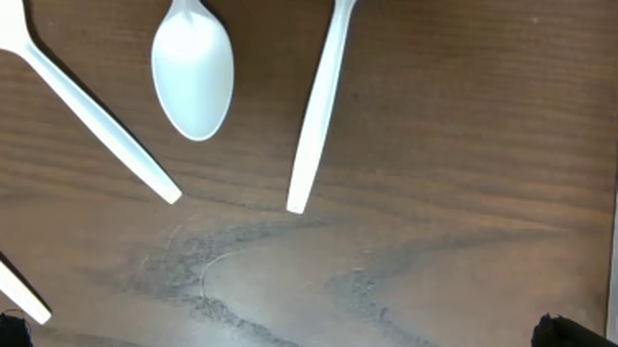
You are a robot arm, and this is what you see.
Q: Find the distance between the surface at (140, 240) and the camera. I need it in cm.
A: The camera is 25.6 cm from the surface at (140, 240).
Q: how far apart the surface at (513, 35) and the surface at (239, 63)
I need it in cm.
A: Roughly 12.9 cm.
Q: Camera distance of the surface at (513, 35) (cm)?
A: It's 25.3 cm away.
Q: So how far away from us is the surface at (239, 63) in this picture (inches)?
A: I'd say 9.8 in.
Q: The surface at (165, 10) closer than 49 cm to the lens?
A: Yes.
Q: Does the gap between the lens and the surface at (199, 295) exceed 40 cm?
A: No.
